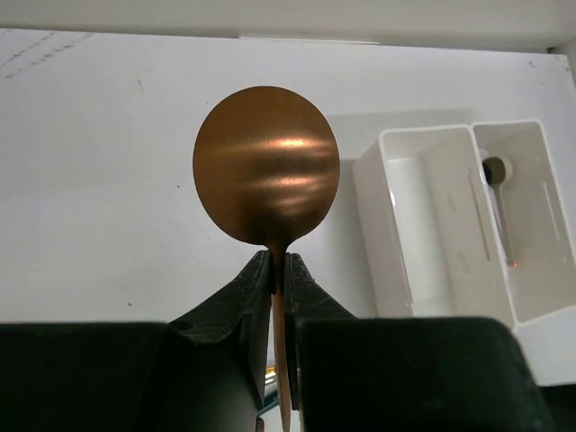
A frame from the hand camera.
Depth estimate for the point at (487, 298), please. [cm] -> Roughly 45.5 centimetres from the viewpoint.
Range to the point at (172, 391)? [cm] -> Its depth is about 3.9 centimetres.
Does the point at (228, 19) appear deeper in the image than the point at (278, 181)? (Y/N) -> Y.
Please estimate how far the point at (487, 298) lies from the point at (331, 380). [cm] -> ~50.2 centimetres
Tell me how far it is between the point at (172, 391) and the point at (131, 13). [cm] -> roughly 47.2 centimetres
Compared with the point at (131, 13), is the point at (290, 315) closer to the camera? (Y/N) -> Y.
